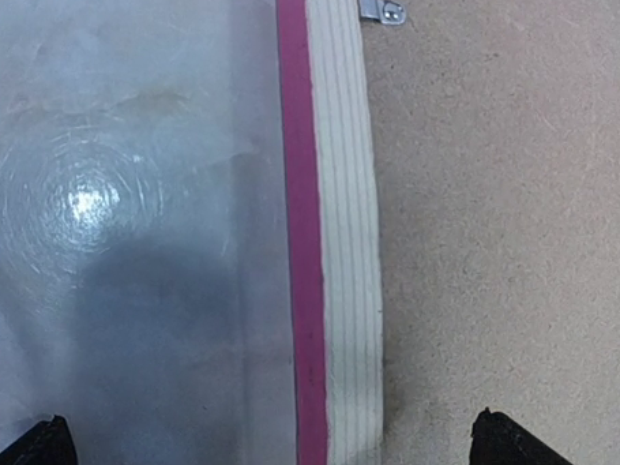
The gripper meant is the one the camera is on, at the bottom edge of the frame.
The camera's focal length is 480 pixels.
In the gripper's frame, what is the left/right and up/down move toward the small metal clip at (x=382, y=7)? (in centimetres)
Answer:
right 3.1 centimetres and up 8.4 centimetres
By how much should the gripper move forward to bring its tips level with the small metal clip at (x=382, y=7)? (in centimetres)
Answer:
approximately 7.0 centimetres
